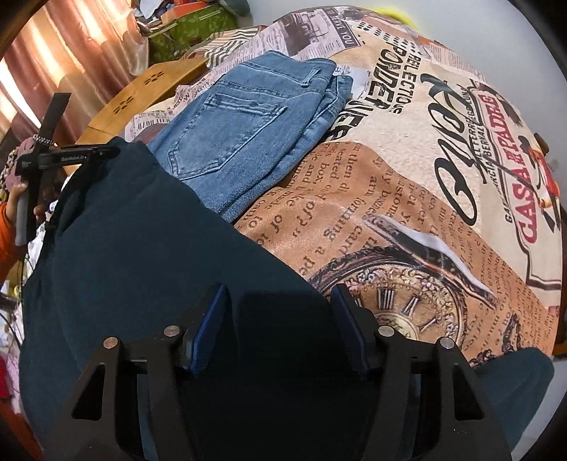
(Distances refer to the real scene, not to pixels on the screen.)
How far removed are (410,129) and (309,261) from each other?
17.6cm

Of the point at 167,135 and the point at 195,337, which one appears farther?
the point at 167,135

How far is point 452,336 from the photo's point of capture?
0.099m

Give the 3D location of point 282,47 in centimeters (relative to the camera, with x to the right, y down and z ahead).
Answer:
(1.3, -37.5, 31.5)

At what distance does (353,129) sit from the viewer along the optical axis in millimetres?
185

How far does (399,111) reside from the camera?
0.207 metres

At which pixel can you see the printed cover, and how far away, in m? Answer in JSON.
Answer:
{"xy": [425, 195], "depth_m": 0.138}

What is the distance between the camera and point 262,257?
118mm

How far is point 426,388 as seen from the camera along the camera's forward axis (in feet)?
0.157

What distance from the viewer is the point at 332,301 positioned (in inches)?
4.12

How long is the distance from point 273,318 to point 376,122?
0.682 feet

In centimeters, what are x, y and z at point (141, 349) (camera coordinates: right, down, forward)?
(-4.9, 4.1, 6.1)

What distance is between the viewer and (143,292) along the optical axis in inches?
4.24

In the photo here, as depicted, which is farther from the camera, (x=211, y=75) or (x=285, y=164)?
(x=211, y=75)

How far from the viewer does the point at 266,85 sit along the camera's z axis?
9.27 inches

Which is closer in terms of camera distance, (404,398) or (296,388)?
(404,398)

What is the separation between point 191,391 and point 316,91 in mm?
290

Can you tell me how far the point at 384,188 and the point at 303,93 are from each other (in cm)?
15.7
